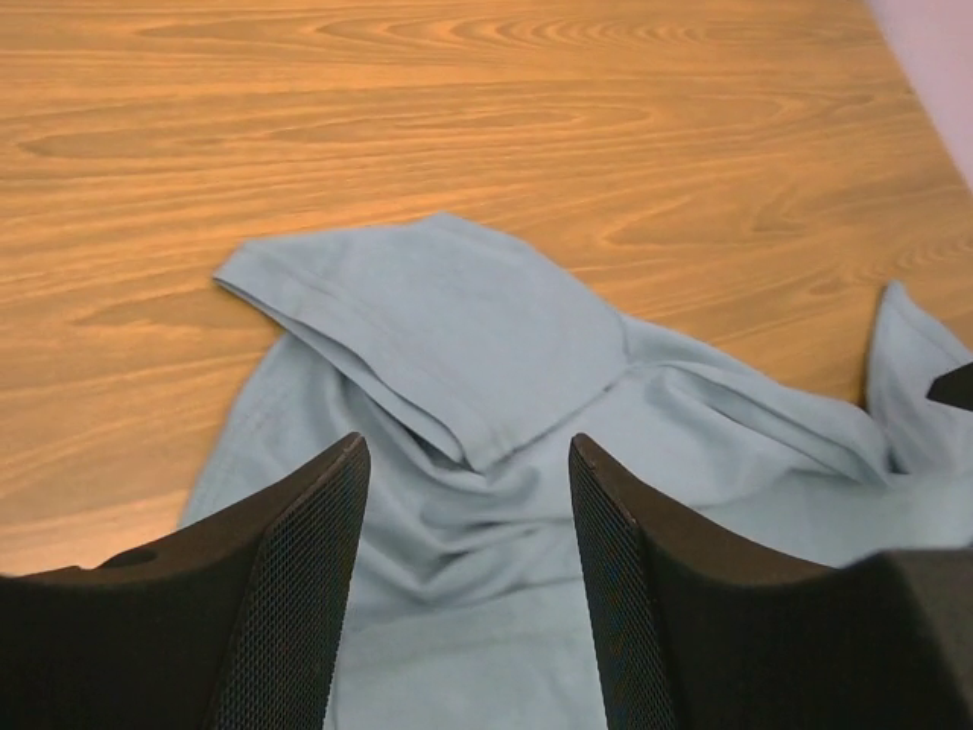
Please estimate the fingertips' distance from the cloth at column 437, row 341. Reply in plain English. Straight-line range from the fingertips to the cloth at column 437, row 341: 0.161 metres.
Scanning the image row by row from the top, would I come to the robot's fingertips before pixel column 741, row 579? Yes.
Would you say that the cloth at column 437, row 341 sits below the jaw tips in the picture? No.
